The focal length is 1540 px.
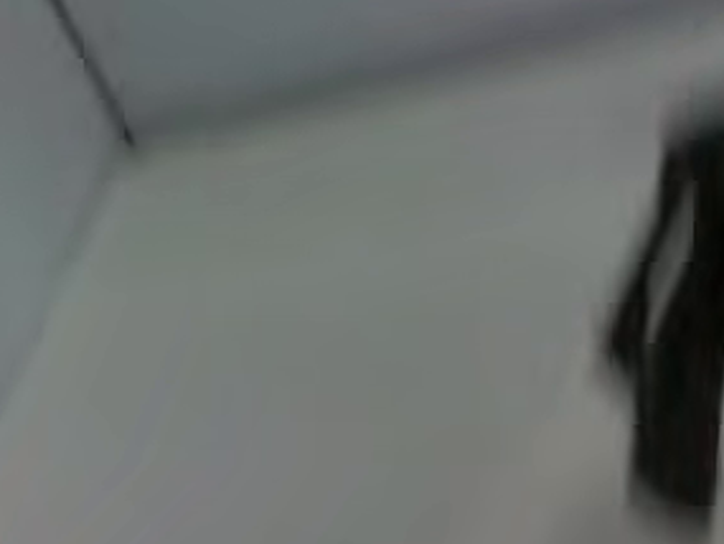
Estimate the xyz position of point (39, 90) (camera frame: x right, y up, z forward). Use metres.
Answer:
(-0.154, 0.087, 0.730)

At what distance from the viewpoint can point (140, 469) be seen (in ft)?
2.069

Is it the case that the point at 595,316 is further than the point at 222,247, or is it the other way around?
the point at 222,247

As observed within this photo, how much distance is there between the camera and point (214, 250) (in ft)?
2.402

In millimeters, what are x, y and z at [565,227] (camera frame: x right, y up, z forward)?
(83, 18, 649)

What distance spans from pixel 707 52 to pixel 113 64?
11.33 inches

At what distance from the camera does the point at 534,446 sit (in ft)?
1.849

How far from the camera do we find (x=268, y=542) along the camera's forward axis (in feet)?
1.883

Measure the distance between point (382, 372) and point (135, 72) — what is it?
0.809ft

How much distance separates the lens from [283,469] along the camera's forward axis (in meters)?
0.600

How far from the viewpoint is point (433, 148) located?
2.389 ft

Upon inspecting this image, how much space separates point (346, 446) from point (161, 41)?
267 millimetres

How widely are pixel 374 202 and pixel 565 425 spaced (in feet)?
0.598

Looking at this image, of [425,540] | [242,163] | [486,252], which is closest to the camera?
[425,540]

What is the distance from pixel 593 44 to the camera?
0.742 metres

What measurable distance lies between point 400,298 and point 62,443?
15.9cm

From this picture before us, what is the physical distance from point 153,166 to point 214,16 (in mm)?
98

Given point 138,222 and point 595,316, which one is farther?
point 138,222

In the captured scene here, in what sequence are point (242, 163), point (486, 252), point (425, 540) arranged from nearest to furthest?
point (425, 540) → point (486, 252) → point (242, 163)

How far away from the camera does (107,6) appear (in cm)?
75.7

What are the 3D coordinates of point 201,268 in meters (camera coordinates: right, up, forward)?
(-0.075, 0.002, 0.725)

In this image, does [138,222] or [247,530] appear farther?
[138,222]

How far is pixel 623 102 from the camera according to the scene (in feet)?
2.290
